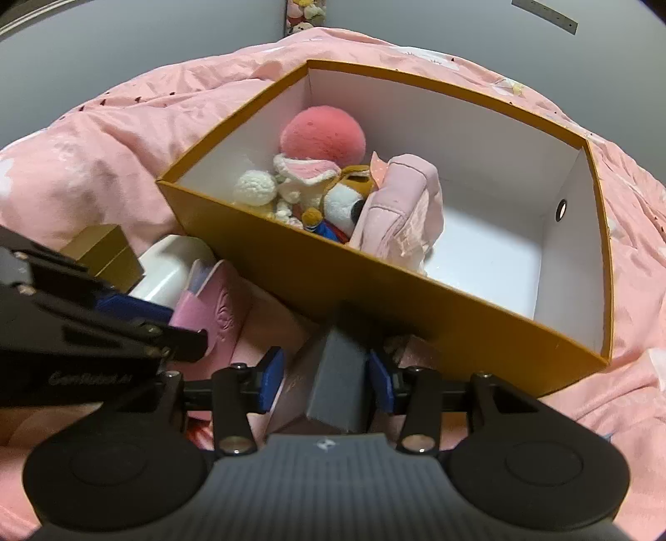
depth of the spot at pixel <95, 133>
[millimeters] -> The camera is 187 mm from the spot at pixel <95, 133>.
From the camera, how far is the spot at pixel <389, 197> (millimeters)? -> That's 189 mm.
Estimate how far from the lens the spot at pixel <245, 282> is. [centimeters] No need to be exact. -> 22 cm or so.
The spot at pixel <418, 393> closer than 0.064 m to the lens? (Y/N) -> N
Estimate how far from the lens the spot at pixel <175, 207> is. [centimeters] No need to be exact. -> Close to 19 cm.
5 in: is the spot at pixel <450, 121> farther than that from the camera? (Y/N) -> Y
